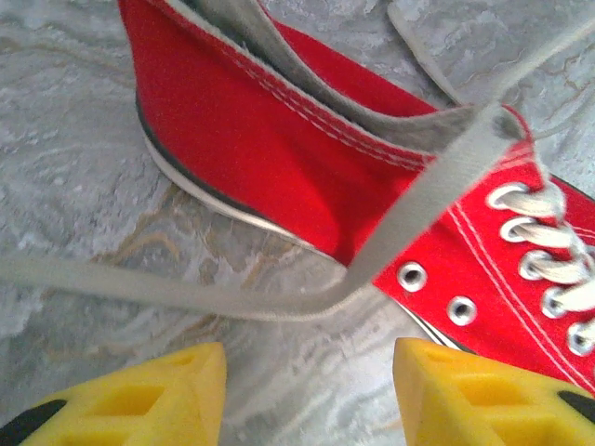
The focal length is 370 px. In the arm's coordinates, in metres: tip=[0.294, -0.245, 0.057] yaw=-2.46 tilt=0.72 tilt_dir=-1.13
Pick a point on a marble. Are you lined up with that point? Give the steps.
Marble: pixel (85, 195)
Where the gripper would land if lowered straight down: (284, 348)
Error right in the image ~ -0.071 m
Error up in the image ~ 0.052 m
Image right, in the arm's axes = (cos(yaw), sin(yaw)) = (cos(-2.46), sin(-2.46)) = (-0.777, -0.630)
Image up, in the arm's axes = (-sin(yaw), cos(yaw)) = (0.630, -0.777)
Move = error right * image right + error up * image up = -0.071 * (-0.777, -0.630) + 0.052 * (0.630, -0.777) = (0.088, 0.004) m
Goal = tip + move = (0.294, -0.245) + (0.088, 0.004) = (0.382, -0.241) m
Distance to move = sqrt(0.088**2 + 0.004**2) = 0.088 m
Lined up (within 0.02 m)? 0.088 >= 0.02, so no
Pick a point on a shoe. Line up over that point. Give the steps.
Shoe: pixel (441, 208)
Where the gripper would land if lowered straight down: (284, 348)
Error right in the image ~ 0.025 m
Error up in the image ~ 0.034 m
Image right, in the arm's axes = (cos(yaw), sin(yaw)) = (cos(-2.46), sin(-2.46)) = (-0.777, -0.630)
Image up, in the arm's axes = (-sin(yaw), cos(yaw)) = (0.630, -0.777)
Move = error right * image right + error up * image up = 0.025 * (-0.777, -0.630) + 0.034 * (0.630, -0.777) = (0.002, -0.042) m
Goal = tip + move = (0.294, -0.245) + (0.002, -0.042) = (0.296, -0.287) m
Distance to move = sqrt(0.002**2 + (-0.042)**2) = 0.042 m
Lined up before the move (within 0.02 m)? 0.042 >= 0.02, so no
